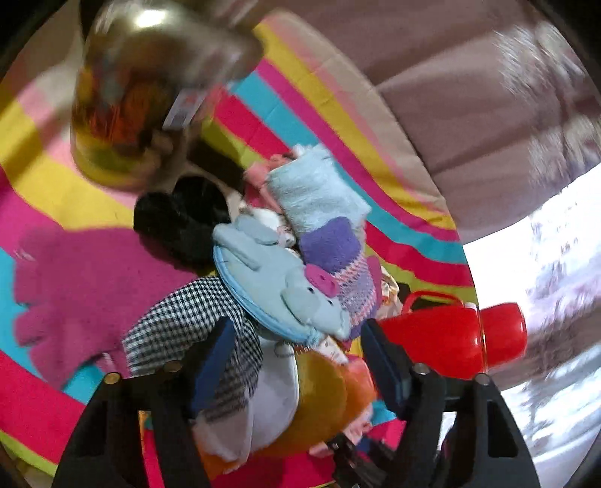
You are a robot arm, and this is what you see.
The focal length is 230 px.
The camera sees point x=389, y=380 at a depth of three inches.
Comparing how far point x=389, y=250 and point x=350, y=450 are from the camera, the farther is point x=389, y=250.
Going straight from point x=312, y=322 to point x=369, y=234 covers thirteen inches.
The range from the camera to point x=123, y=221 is six inches.
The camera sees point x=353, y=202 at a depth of ten inches.
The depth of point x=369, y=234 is seventeen inches.
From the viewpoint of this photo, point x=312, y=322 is six inches away.
